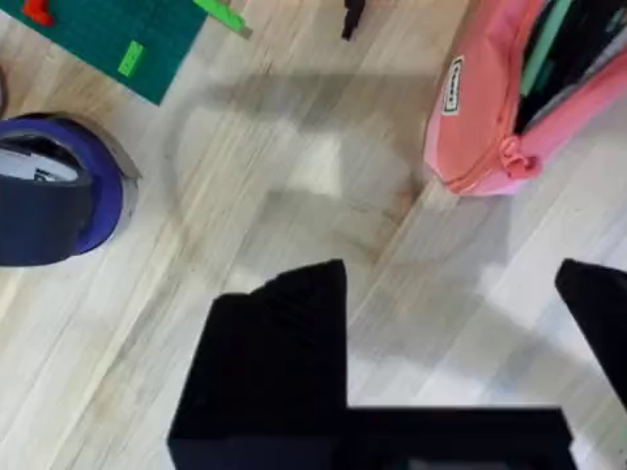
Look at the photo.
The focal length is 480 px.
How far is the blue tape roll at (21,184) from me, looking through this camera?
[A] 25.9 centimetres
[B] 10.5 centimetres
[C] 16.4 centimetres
[A]

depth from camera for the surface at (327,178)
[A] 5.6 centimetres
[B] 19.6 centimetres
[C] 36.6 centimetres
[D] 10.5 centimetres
[C]

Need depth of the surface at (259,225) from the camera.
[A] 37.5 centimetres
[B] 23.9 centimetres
[A]

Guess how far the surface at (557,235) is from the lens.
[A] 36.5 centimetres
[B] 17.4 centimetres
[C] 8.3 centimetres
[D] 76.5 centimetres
[A]

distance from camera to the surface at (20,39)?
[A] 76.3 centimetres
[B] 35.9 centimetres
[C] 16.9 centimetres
[B]

